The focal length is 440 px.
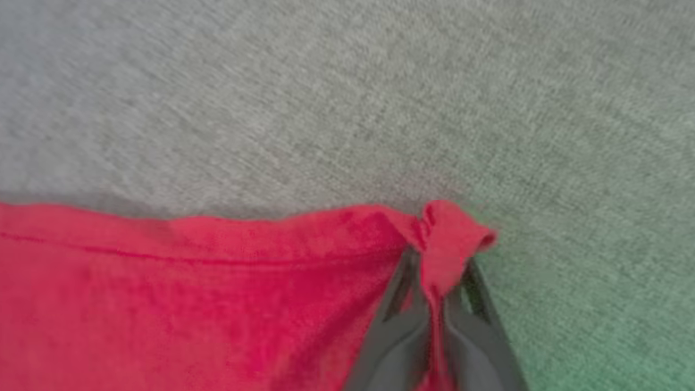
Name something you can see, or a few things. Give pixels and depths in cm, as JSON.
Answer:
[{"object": "garment", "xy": [128, 339], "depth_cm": 11.5}]

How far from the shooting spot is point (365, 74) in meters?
0.11

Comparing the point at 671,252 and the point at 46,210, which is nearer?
the point at 671,252

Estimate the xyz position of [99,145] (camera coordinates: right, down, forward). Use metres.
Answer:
(-0.062, -0.013, 0.124)

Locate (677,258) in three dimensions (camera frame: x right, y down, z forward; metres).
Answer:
(0.075, 0.015, 0.089)

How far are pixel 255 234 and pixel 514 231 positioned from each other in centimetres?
6.1

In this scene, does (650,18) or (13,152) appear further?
(13,152)

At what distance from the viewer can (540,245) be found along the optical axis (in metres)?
0.10

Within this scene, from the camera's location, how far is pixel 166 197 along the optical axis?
0.12 m

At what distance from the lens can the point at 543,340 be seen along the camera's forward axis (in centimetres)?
9.5

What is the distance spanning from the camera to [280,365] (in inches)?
4.21

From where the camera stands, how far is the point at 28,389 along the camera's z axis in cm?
12.0

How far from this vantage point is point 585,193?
95 millimetres

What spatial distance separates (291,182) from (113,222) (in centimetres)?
4.4

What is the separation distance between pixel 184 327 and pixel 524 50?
105 millimetres

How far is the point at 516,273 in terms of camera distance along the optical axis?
0.10m
